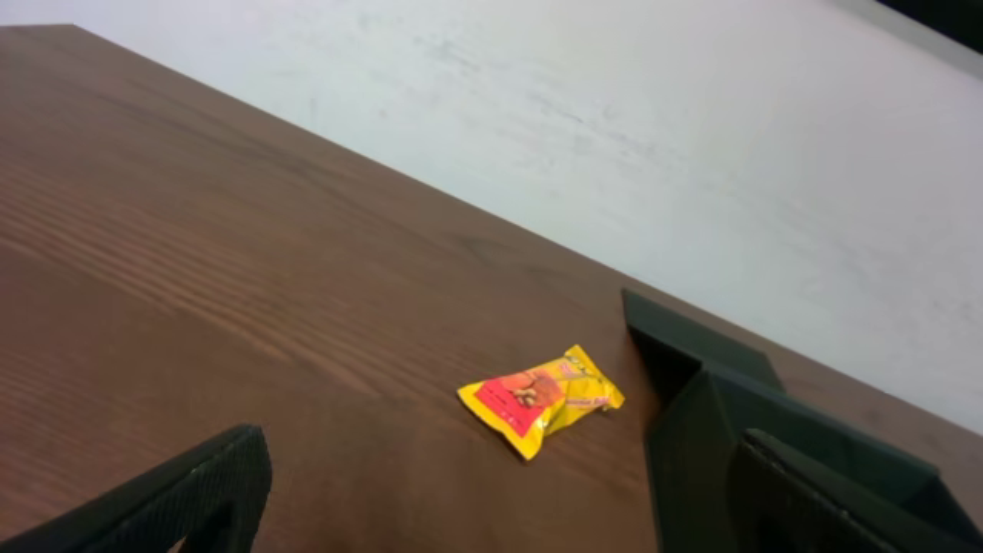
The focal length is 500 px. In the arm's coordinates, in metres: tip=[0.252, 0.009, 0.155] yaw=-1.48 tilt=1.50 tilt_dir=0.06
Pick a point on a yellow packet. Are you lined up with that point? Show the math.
Yellow packet: pixel (530, 401)
Going straight down, the gripper lands: below the picture
Error right in the picture ≈ 0.085 m
Error up in the picture ≈ 0.175 m
Picture right, in the arm's axes = (cos(yaw), sin(yaw)) = (cos(-1.48), sin(-1.48)) = (0.091, -0.996)
Picture up, in the arm's axes = (-sin(yaw), cos(yaw)) = (0.996, 0.091)
Move = error right × picture right + error up × picture up = 0.085 × (0.091, -0.996) + 0.175 × (0.996, 0.091) = (0.182, -0.069) m
Target = tip + move = (0.252, 0.009) + (0.182, -0.069) = (0.434, -0.060) m
Length of the move = √(0.182² + (-0.069)²) = 0.195 m
Lined up (within 0.02 m)? 0.195 ≥ 0.02, so no
